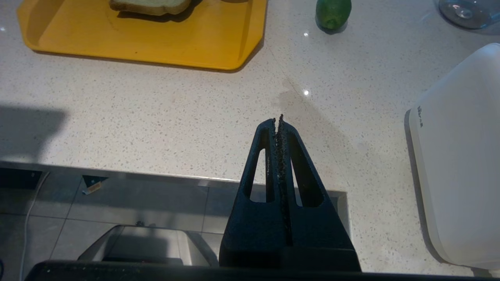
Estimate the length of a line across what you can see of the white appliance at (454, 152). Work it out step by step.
Physical span ≈ 23.3 cm
Edge pixels: (454, 68), (454, 263)
Span in the image = 263 − 68 = 195 px
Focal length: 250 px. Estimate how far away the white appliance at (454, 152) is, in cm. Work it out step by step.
Distance = focal length × physical span / span in the image = 250 × 23.3 / 195 = 29.9 cm
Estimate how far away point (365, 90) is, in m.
0.420
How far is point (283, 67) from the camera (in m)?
0.432
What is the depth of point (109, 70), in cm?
41.8
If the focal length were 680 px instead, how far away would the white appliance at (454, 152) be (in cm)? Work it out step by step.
Distance = focal length × physical span / span in the image = 680 × 23.3 / 195 = 81.3 cm
